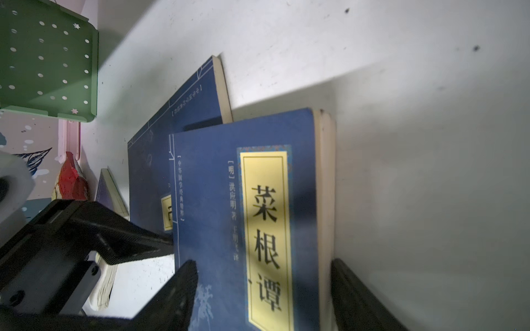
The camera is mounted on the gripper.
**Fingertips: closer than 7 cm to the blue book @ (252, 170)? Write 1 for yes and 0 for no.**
1

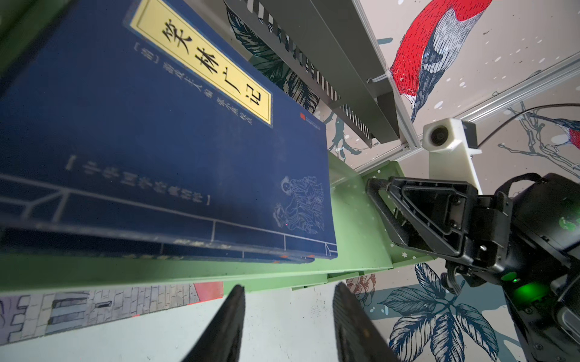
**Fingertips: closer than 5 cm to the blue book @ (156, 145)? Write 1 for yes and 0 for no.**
0

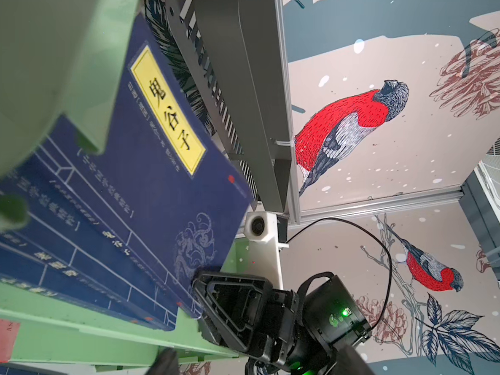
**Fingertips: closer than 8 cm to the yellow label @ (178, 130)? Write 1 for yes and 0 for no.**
0

